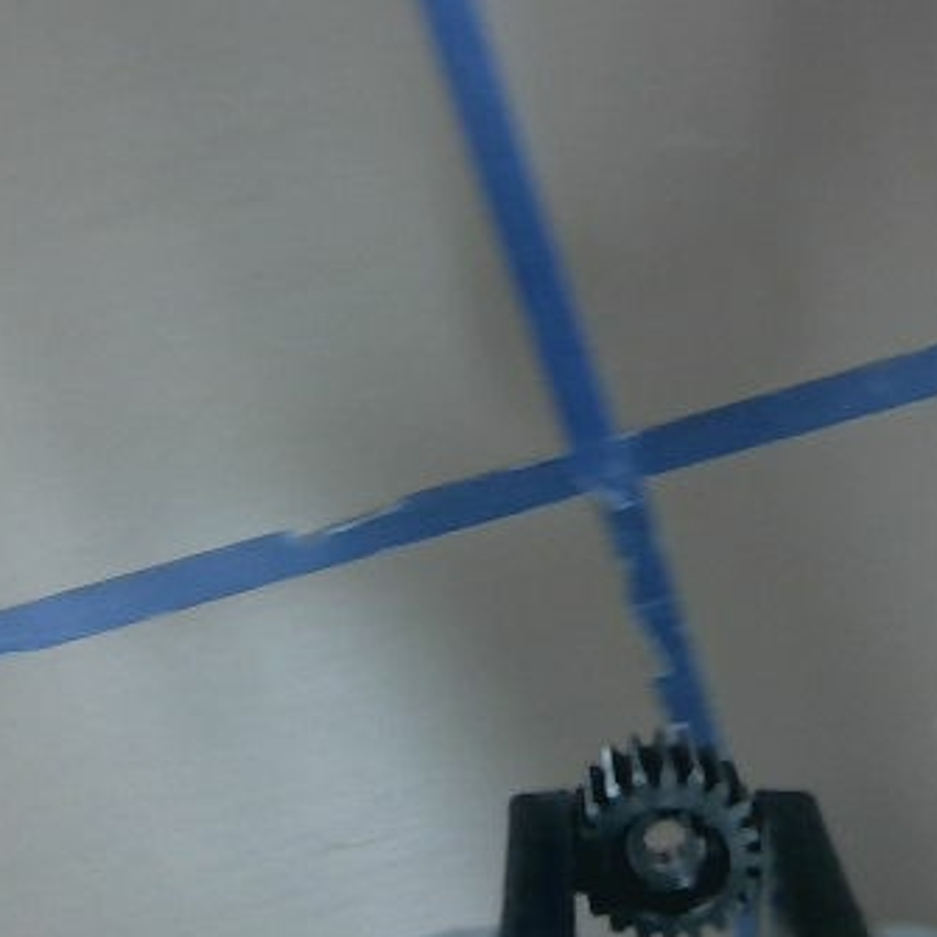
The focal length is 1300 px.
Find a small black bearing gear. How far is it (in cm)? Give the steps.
Location: (669, 834)
Edge pixels: (577, 837), (759, 837)
Apparent span = 759 − 577 = 182 px
Real span ≈ 2.1 cm
Depth = focal length × real span ÷ apparent span = 1300 × 2.1 ÷ 182 = 15.0 cm
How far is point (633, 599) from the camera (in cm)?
26.2
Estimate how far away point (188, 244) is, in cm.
24.0
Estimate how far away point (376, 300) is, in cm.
24.4
